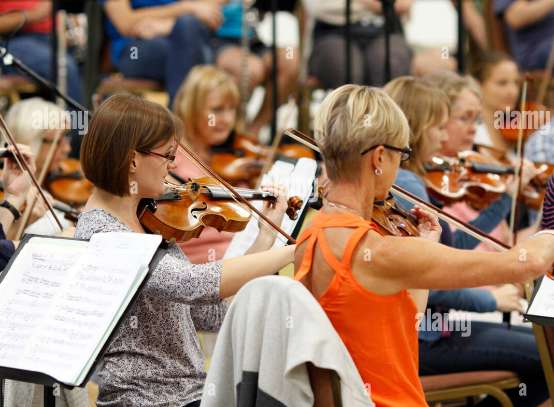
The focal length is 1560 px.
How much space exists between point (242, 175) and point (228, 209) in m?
2.67

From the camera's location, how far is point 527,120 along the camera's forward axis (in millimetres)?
7067

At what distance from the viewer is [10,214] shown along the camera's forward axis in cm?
454

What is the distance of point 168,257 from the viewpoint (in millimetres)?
3107

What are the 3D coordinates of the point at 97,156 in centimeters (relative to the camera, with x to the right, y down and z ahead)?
(-37, -10, 324)

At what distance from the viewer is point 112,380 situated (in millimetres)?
3145

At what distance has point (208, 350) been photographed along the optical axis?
611 cm

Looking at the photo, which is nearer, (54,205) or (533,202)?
(54,205)

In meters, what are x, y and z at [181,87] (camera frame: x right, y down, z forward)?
(-0.40, -0.49, 6.55)

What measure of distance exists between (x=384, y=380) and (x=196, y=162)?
4.12 ft

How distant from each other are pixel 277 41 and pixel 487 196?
465 cm

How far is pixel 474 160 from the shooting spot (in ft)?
18.5

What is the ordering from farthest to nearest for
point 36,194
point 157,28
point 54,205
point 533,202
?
point 157,28
point 533,202
point 54,205
point 36,194

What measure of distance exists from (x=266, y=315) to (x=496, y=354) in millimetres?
2120

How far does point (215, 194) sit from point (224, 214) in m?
0.08

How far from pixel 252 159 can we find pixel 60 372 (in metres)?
4.23

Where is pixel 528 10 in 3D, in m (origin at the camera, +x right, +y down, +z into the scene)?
(1.40, -1.08, 8.65)

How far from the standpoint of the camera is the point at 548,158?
6.71 m

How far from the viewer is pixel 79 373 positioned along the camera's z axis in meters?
2.59

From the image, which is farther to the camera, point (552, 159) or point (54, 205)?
point (552, 159)

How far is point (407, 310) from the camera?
292 centimetres

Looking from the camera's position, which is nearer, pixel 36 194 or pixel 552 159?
pixel 36 194

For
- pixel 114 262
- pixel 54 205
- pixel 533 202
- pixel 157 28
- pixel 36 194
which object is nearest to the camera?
pixel 114 262
